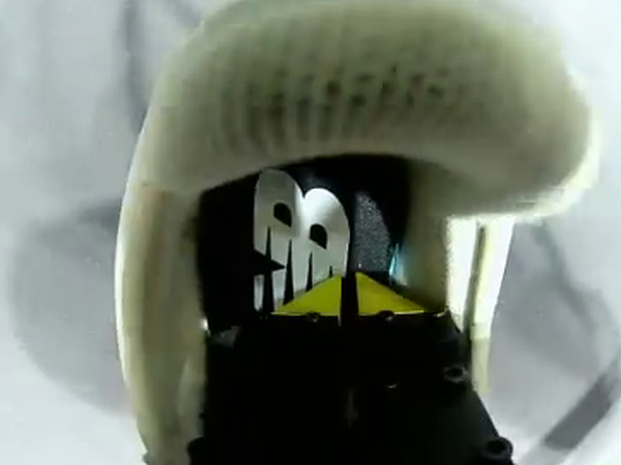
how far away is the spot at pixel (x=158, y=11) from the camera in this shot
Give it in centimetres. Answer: 11.3cm
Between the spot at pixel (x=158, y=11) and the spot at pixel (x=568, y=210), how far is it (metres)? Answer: 0.226m
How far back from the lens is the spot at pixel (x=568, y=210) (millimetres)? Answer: 168mm
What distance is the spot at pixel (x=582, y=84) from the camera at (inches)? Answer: 5.9in
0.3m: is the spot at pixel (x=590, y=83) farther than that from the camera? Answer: no
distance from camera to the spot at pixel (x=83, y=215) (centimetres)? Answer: 13.0cm
